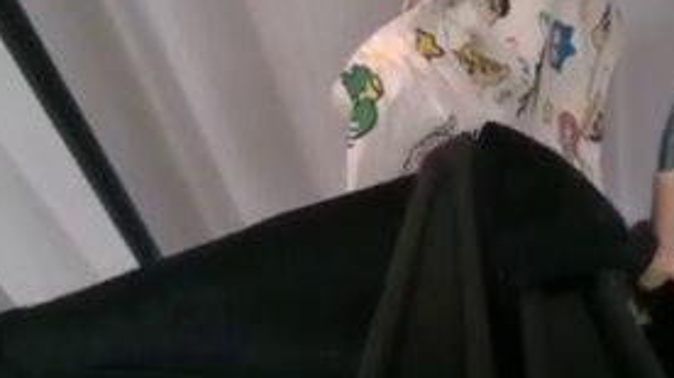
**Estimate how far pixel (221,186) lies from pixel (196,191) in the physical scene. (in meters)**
0.041 m

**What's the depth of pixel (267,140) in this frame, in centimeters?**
125.6 cm

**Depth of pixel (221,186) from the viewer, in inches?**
52.2 in

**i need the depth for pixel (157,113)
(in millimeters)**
1211 mm

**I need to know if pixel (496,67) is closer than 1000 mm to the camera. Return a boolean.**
true

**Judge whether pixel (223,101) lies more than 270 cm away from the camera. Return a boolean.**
false

